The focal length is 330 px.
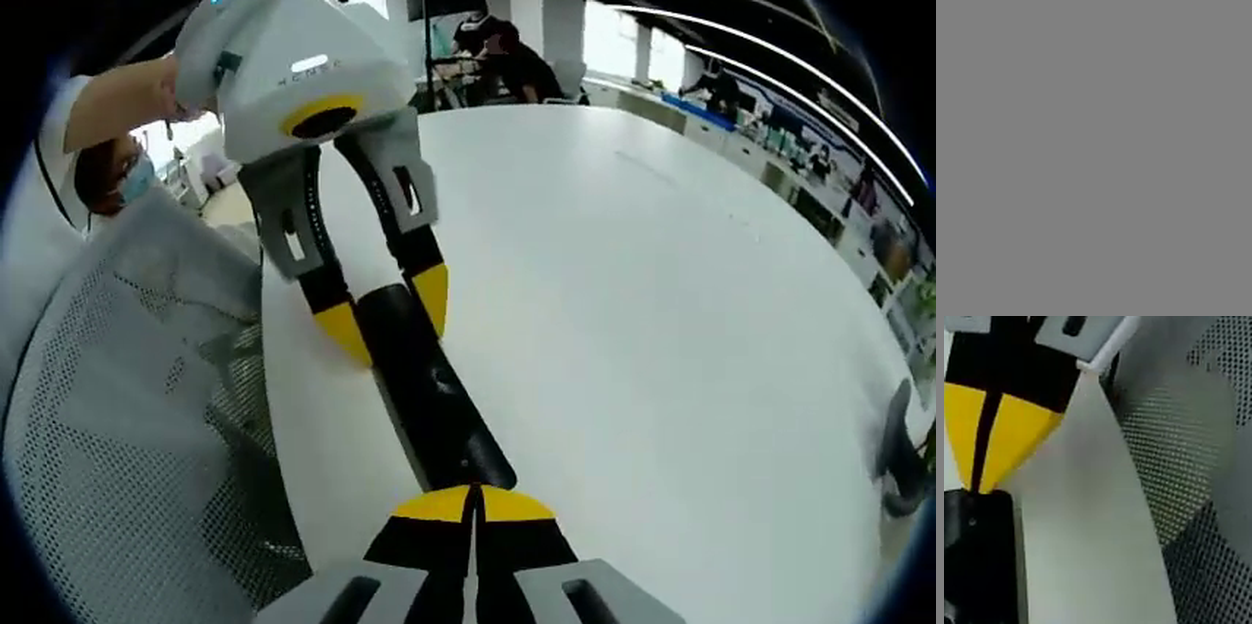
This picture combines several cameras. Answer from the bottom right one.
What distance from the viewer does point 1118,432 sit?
0.228 metres

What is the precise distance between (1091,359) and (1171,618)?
123 millimetres

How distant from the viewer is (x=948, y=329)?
0.120m

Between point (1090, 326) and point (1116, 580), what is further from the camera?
point (1116, 580)

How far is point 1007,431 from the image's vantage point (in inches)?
5.03

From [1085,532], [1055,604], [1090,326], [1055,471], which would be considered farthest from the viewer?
[1055,471]

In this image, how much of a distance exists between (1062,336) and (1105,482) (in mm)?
97

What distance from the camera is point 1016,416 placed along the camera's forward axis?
0.126 m

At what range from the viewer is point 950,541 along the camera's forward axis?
0.397ft

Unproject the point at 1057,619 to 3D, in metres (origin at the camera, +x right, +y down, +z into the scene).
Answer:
(-0.016, 0.066, 0.135)

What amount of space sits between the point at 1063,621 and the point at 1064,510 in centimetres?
5.9

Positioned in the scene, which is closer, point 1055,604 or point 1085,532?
point 1055,604

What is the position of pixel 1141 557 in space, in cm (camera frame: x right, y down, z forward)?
(2.4, 4.4, 16.9)

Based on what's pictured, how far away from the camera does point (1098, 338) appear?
0.119 metres

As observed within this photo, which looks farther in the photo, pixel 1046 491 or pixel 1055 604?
pixel 1046 491

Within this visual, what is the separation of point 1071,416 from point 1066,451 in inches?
1.35

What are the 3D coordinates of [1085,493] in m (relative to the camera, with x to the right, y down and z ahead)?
(-0.007, 0.013, 0.185)

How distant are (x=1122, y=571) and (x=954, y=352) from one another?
5.03 inches

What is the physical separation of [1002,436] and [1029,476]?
5.7cm

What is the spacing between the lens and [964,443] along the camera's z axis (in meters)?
0.131

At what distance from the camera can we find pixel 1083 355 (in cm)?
12.0

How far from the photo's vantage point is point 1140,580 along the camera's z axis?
0.160 metres

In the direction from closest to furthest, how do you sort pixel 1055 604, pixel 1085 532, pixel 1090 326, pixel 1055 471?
pixel 1090 326
pixel 1055 604
pixel 1085 532
pixel 1055 471
